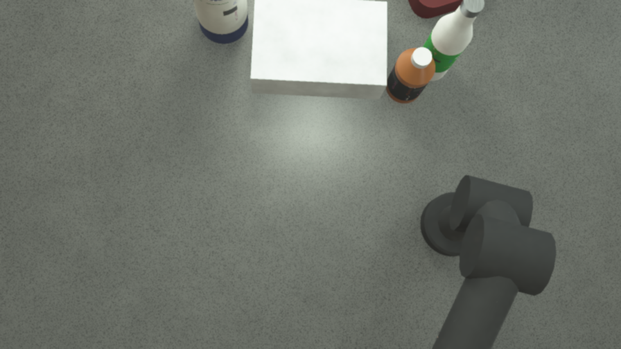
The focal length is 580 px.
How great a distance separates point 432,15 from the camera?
3.469 ft

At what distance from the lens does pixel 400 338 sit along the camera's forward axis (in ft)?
3.111

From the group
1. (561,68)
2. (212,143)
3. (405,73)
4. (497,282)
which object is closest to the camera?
(497,282)

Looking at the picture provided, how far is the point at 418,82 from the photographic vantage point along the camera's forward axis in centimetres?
93.6

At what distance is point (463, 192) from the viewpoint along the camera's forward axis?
80.4cm

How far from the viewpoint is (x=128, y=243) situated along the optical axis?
95.2 cm

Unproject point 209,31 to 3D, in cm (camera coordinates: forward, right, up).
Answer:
(99.4, -17.3, 24.6)

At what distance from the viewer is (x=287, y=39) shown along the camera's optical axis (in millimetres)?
964

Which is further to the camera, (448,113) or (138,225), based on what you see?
(448,113)

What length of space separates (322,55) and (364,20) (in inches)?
3.84

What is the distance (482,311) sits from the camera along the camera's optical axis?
2.228 feet

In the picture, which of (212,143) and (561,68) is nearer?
(212,143)

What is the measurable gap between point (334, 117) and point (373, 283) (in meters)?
0.294

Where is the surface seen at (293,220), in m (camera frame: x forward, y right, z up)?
(0.976, -0.029, -0.078)

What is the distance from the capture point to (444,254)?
3.169 feet

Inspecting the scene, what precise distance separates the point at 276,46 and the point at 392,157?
27.5 cm

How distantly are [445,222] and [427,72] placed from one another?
0.242 m

